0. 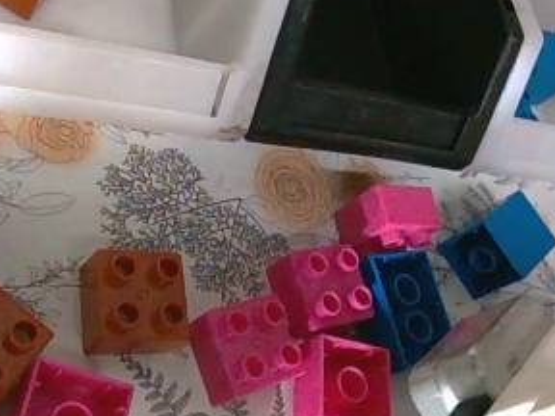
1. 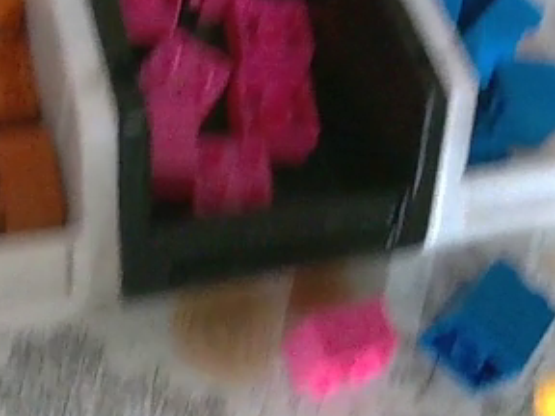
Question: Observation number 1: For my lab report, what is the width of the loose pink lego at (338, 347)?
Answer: 1.6 inches

